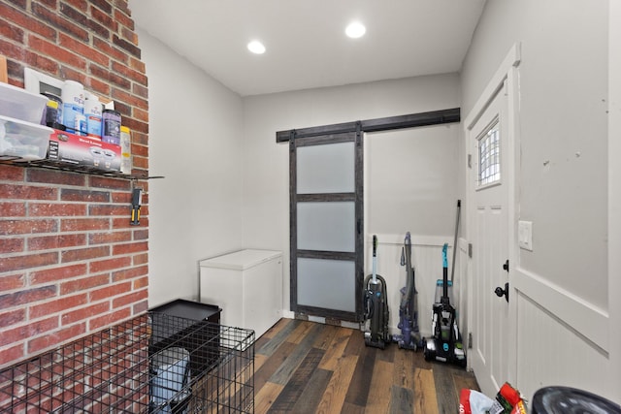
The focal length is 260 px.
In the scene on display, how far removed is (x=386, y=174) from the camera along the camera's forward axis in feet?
9.24

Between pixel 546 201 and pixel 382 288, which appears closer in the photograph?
pixel 546 201

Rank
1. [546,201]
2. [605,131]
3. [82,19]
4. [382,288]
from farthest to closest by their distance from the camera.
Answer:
[382,288] → [82,19] → [546,201] → [605,131]

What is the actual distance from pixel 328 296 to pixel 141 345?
1889 mm

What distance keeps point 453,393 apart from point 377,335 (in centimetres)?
77

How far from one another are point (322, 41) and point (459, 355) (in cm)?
285

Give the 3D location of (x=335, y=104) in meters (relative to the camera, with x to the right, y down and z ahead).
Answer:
(0.28, -1.18, 2.99)

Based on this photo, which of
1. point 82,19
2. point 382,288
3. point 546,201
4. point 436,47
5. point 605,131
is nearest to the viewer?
point 605,131

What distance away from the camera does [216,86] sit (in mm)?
2896

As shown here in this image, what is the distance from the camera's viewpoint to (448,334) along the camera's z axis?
7.38ft

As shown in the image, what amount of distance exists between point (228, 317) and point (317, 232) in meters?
1.28

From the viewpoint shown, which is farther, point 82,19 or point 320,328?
point 320,328

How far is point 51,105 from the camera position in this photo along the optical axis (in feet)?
3.62

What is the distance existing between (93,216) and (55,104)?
532 millimetres

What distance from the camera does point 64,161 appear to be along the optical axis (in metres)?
1.10

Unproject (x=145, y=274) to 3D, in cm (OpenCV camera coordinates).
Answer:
(-99, 41, 157)

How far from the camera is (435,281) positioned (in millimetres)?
2619

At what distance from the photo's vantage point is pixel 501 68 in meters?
1.42

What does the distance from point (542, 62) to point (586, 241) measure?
713mm

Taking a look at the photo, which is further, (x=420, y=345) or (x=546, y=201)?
(x=420, y=345)

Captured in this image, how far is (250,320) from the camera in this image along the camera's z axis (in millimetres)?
2539

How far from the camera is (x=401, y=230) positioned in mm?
2764

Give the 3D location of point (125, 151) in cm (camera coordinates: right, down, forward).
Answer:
(-100, -30, 141)
